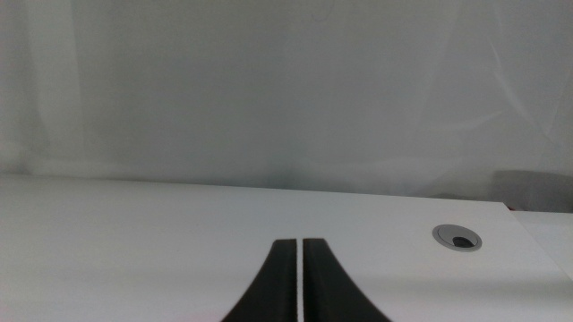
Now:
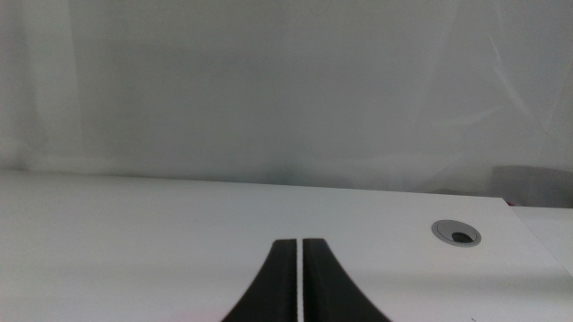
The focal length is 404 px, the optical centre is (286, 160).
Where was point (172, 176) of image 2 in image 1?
[173, 180]
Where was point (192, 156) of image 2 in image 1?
[193, 161]
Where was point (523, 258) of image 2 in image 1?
[524, 262]
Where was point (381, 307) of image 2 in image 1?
[382, 311]
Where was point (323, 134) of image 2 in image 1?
[324, 138]
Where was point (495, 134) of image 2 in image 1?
[496, 139]
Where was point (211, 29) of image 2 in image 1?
[213, 34]
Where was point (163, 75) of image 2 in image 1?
[164, 80]
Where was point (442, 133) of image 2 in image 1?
[443, 138]
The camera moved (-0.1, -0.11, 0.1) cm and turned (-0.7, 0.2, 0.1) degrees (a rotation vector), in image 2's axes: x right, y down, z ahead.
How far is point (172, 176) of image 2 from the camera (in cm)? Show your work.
Match in image 1: (173, 180)
Lens distortion: small
Corrected for the turn = (173, 180) rotated by (0.7, -0.2, -0.1) degrees = (172, 175)
Shift in y = 175 − 176 = -1 px, too small to triangulate
Depth by eye ≈ 60.9 cm
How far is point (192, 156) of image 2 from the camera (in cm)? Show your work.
Match in image 1: (193, 161)
Lens distortion: small
Corrected for the turn = (193, 161) rotated by (0.7, -0.2, -0.1) degrees = (192, 156)
Shift in x = 192 − 192 = 0 px, too small to triangulate
Depth by eye ≈ 59.6 cm
